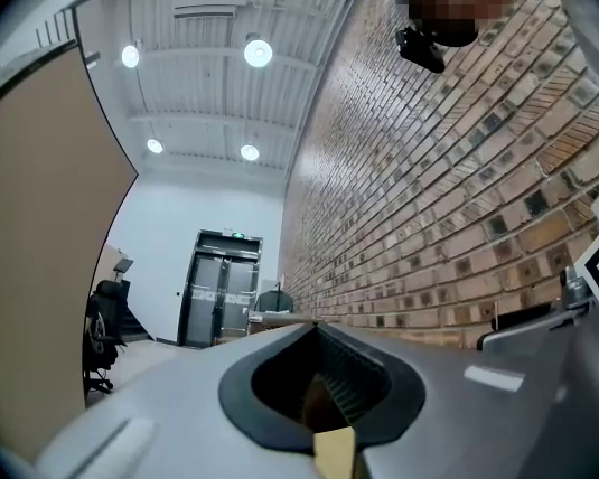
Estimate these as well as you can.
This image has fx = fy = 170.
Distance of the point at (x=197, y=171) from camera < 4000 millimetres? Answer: no
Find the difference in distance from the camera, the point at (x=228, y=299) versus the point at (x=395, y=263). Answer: roughly 3515 millimetres
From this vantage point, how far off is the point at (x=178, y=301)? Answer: roughly 3629 millimetres
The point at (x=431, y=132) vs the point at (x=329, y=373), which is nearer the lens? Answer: the point at (x=329, y=373)
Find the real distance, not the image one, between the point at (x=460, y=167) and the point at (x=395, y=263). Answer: roughly 390 millimetres
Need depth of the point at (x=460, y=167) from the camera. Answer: roughly 341 millimetres
